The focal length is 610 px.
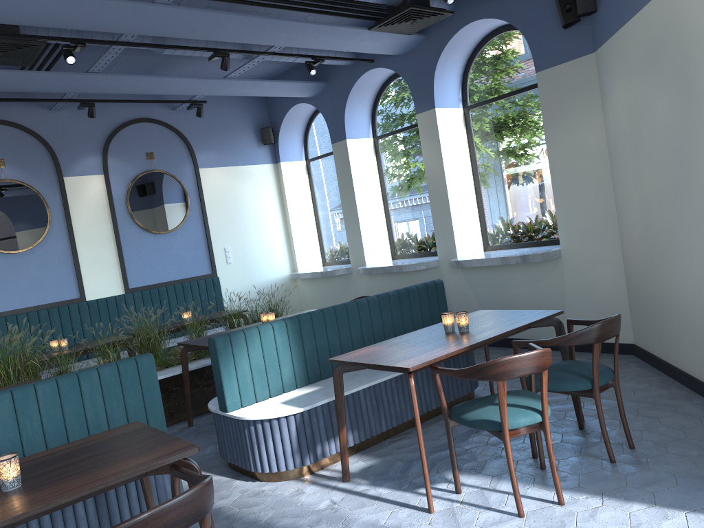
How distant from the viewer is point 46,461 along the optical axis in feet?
8.19

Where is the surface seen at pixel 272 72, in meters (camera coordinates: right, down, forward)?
(-1.14, -2.74, 8.74)

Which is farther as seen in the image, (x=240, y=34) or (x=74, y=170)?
(x=74, y=170)

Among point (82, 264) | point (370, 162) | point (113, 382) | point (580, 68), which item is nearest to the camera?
point (113, 382)

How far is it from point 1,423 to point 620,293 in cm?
483

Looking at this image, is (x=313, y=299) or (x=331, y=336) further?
(x=313, y=299)

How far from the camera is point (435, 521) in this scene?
303 centimetres

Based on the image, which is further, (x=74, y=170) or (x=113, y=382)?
(x=74, y=170)

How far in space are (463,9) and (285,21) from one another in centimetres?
194

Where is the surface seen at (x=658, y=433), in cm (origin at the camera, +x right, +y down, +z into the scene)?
(184, 102, 366)

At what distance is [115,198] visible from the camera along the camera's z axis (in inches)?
306

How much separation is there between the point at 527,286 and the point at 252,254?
4.29 metres

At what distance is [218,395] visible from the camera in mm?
4000

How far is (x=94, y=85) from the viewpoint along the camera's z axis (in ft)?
20.8

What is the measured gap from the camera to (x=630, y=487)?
10.0ft

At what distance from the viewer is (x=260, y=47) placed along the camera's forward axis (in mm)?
6675

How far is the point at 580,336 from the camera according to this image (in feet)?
10.9

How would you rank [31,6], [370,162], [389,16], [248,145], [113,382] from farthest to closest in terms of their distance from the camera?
[248,145] → [370,162] → [389,16] → [31,6] → [113,382]

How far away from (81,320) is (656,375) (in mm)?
6223

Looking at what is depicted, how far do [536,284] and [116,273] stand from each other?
510 centimetres

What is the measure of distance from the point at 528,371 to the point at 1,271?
6.29 metres

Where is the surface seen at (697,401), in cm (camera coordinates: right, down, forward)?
(230, 92, 407)

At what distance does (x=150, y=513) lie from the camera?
1.75 m
